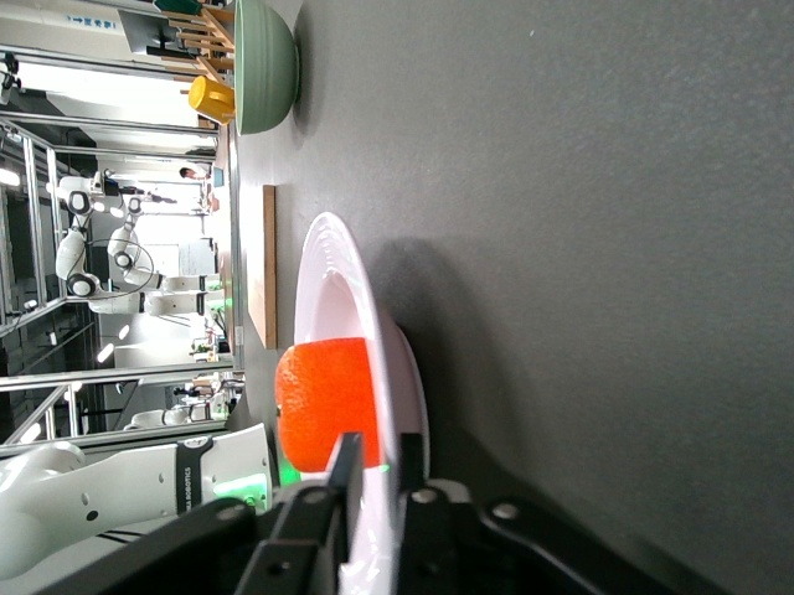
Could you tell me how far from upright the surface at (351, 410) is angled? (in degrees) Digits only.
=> 19
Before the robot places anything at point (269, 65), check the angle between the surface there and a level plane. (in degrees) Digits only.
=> 71
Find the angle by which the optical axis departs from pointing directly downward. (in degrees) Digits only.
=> 68
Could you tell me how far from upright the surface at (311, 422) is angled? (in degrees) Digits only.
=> 45
